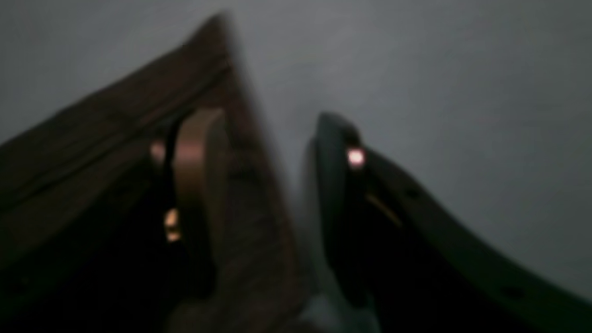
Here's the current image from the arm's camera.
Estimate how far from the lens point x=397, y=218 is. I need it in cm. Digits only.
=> 7.6
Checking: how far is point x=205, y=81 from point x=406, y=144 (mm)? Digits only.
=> 77
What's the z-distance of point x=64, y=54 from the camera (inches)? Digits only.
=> 6.4
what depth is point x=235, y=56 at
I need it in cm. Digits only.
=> 13.5
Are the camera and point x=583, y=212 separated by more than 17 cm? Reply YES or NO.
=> NO
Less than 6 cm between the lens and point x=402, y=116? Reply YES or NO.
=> NO
